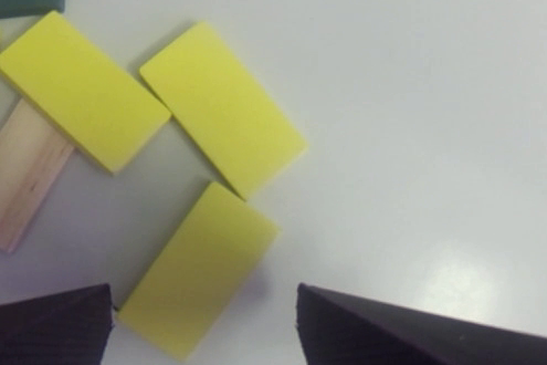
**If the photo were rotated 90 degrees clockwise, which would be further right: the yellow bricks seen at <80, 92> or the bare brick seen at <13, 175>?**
the yellow bricks

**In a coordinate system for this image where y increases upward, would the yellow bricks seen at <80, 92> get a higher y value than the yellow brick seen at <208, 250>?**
yes

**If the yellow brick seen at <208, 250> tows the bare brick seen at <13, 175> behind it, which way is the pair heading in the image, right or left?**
right

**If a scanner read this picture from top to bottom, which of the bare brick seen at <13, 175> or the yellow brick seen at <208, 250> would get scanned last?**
the yellow brick

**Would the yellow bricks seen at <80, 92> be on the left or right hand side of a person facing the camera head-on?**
right

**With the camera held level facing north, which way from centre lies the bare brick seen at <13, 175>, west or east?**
west

